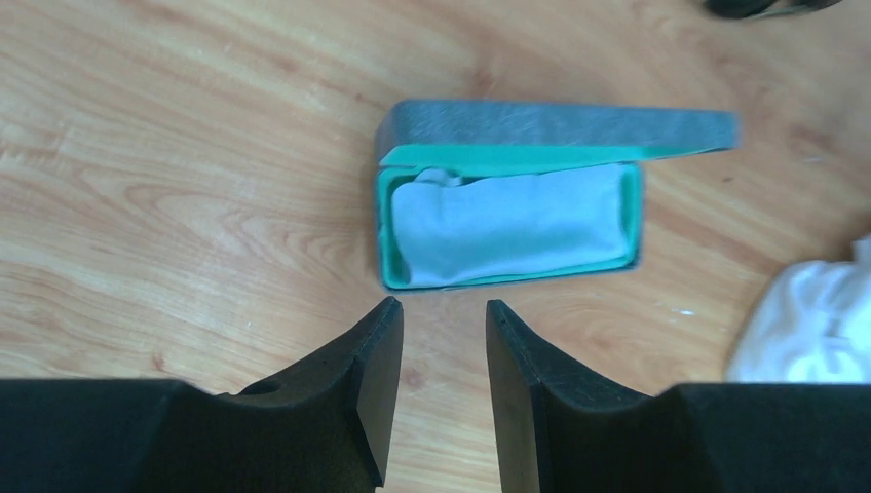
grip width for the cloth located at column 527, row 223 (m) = 0.05
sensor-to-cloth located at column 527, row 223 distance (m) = 0.25
